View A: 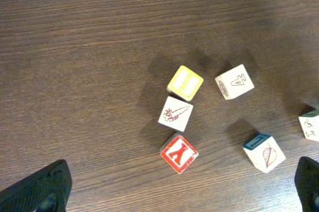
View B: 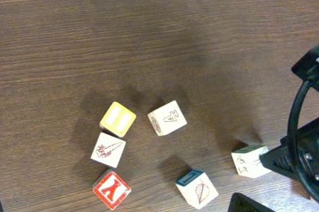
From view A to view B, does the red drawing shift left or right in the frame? left
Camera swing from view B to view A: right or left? left
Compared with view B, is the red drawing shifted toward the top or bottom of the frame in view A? top
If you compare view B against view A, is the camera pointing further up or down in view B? up
